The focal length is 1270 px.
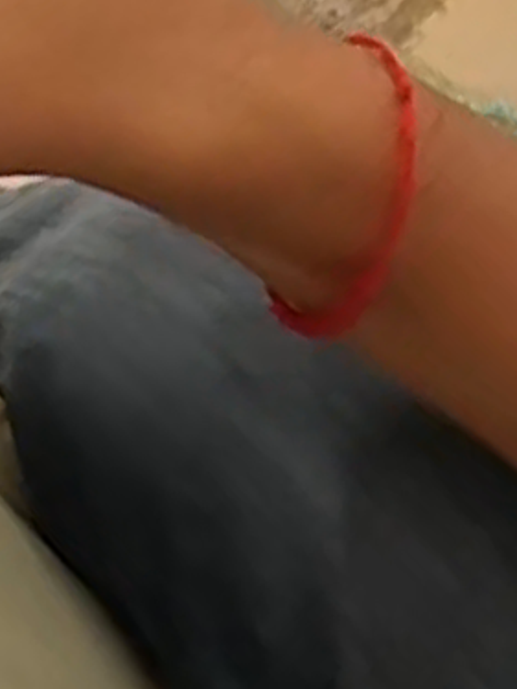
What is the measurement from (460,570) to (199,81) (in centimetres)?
19.7

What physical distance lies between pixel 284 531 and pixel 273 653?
0.131ft

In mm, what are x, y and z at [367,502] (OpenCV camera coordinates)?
(28, 41, 335)

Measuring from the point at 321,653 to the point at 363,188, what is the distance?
173 millimetres

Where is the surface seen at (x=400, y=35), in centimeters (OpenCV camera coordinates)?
(9.9, -21.5, 86.5)

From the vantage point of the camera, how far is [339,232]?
8.56 inches

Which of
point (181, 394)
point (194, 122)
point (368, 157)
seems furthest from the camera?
point (181, 394)

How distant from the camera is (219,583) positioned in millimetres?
352

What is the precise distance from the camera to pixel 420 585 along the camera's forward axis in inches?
13.48

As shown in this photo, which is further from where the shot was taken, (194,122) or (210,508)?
(210,508)

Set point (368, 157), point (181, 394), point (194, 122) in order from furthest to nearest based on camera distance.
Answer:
point (181, 394), point (368, 157), point (194, 122)

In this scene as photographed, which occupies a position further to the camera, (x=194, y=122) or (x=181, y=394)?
(x=181, y=394)

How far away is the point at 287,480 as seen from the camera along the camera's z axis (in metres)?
0.333

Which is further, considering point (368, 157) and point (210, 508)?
point (210, 508)

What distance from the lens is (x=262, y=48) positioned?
19.3 centimetres

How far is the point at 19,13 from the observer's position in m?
0.169

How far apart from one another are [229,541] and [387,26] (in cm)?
60.3

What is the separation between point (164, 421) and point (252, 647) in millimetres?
69

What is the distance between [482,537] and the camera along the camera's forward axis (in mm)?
349

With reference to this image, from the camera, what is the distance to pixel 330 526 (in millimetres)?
333

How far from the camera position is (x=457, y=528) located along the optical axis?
346mm

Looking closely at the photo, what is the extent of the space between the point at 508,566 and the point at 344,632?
4.9 cm

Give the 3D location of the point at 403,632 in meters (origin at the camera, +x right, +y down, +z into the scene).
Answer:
(0.039, 0.076, 0.344)
